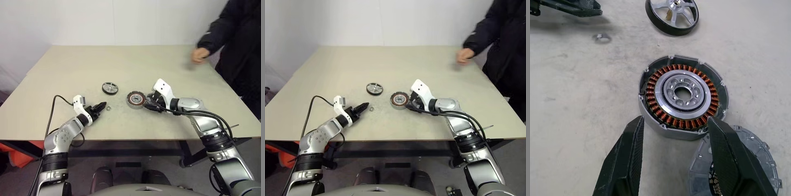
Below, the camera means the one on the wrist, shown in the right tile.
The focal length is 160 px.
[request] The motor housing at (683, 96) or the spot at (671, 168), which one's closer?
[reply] spot at (671, 168)
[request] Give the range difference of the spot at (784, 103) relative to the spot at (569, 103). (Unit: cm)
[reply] 3.8
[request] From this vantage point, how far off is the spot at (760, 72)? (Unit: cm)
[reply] 22.1
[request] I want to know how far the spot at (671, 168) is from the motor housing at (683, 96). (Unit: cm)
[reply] 7.0
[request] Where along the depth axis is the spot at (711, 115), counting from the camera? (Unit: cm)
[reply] 15.2
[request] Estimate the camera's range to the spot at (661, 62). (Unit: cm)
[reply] 17.3
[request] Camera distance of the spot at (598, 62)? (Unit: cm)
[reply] 18.9
